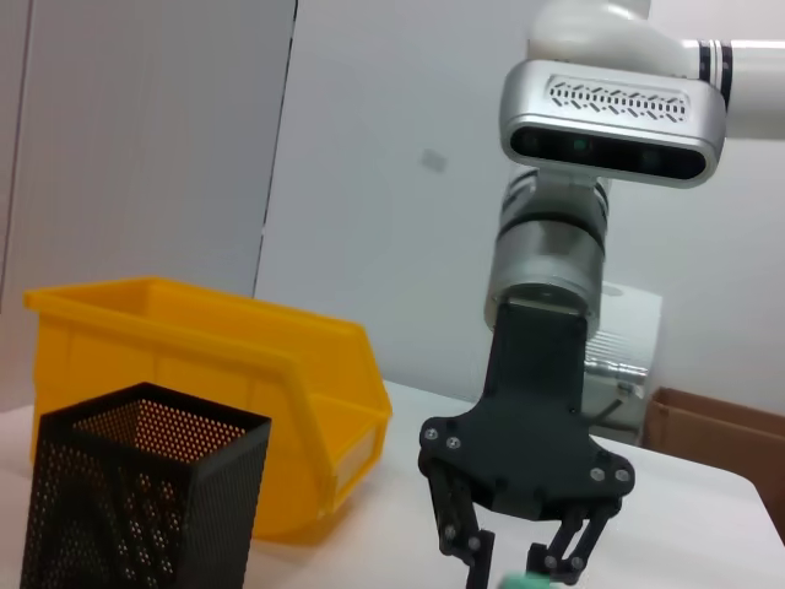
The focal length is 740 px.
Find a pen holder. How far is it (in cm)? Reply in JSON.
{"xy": [136, 503], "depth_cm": 29.5}
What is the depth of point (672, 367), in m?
2.806
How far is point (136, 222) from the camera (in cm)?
69.9
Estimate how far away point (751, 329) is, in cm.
274.3
